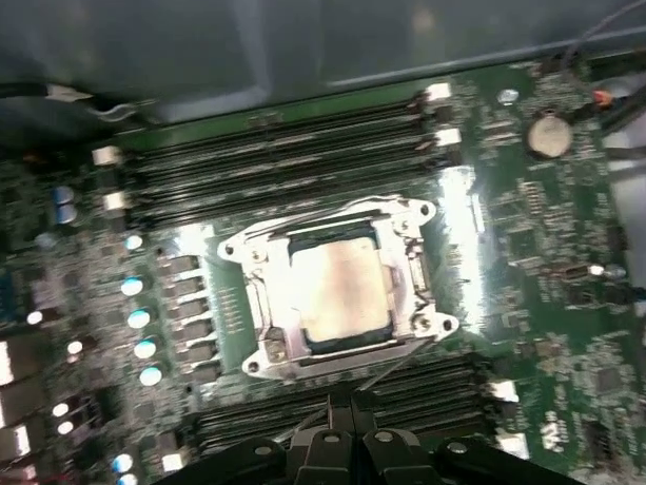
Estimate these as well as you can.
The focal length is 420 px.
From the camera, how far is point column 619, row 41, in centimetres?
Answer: 20.9
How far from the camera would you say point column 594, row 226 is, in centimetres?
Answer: 20.5
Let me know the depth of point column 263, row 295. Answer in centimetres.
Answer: 19.2
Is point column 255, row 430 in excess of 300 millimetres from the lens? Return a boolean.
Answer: false
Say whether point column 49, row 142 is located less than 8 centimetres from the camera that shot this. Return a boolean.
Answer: false
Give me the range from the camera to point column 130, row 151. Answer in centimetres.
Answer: 18.6
